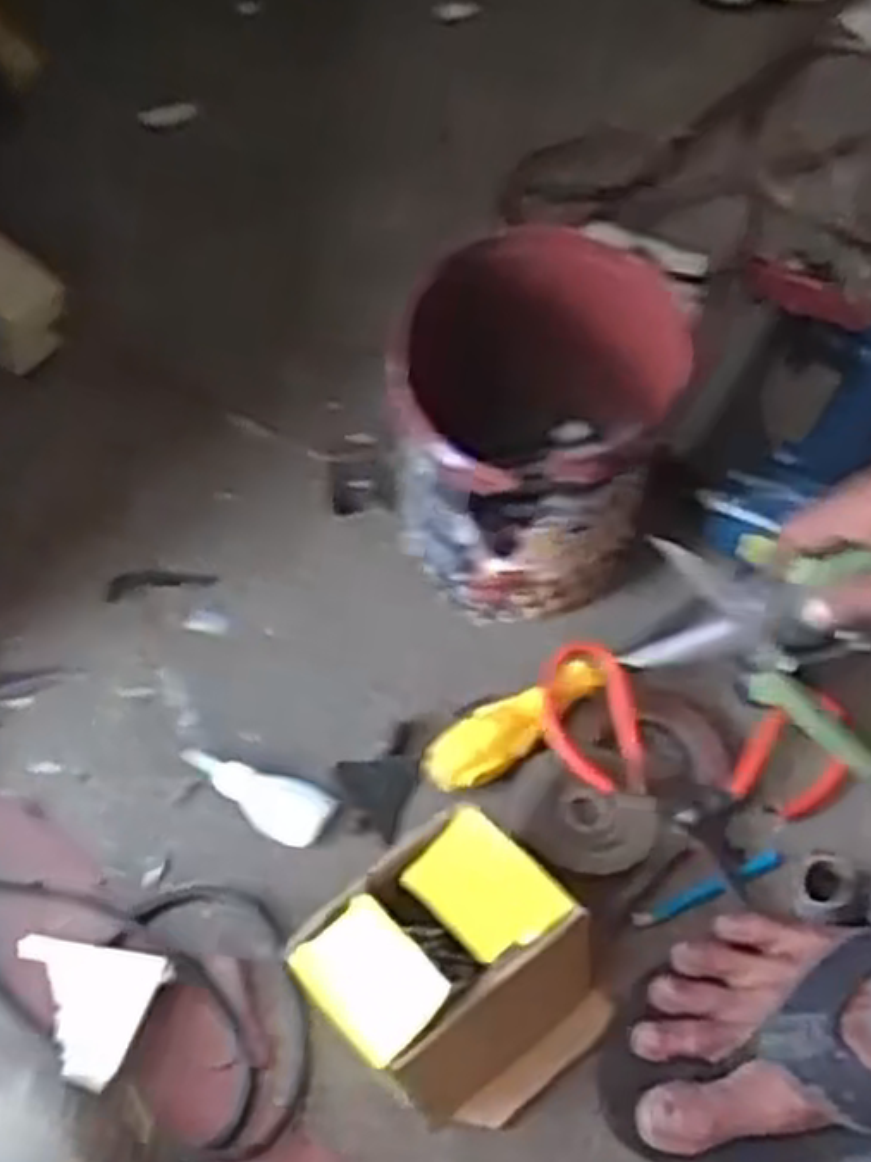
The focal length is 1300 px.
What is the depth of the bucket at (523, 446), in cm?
68.8
